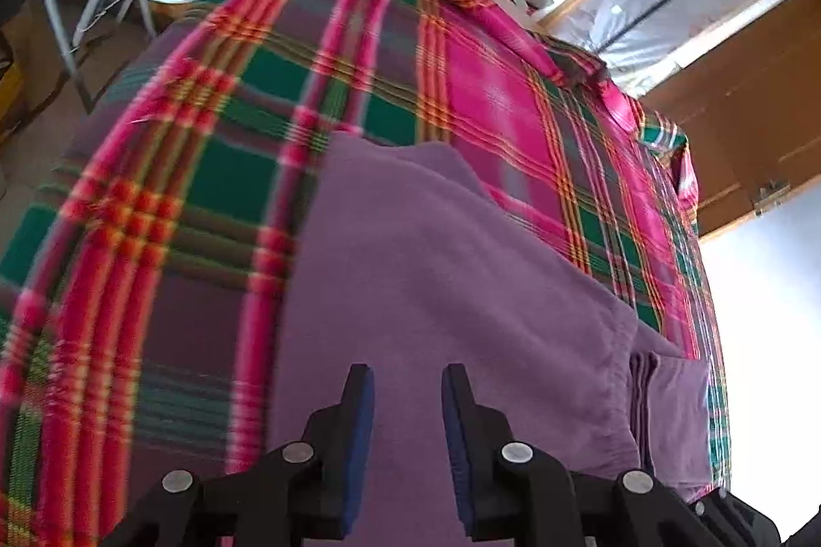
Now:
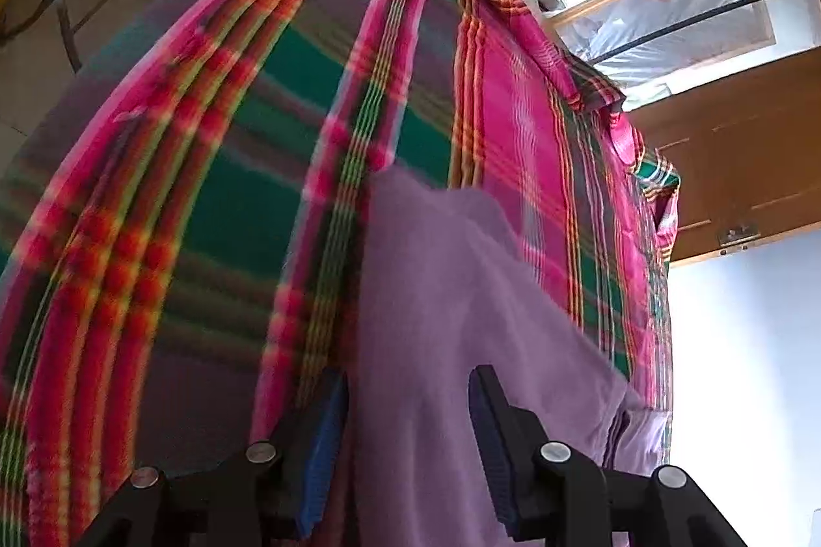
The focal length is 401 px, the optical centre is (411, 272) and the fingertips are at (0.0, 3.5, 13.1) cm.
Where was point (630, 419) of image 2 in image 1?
[659, 362]
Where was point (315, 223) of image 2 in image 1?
[291, 183]
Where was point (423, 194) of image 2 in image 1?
[375, 150]
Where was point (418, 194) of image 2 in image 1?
[370, 151]
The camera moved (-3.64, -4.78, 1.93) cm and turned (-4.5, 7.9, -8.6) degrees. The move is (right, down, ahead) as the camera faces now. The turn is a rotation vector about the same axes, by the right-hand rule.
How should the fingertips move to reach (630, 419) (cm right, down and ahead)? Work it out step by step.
In image 1: (659, 362)
Lens distortion: too large to triangulate
Depth by eye ≈ 29.0 cm
Right of the camera ≈ 18.8 cm
Down from the camera ≈ 12.6 cm
Offset = (right, down, depth) − fingertips = (18.8, 12.6, 29.0) − (0.0, 3.5, 13.1) = (18.8, 9.1, 15.9) cm
Between the fingers? no
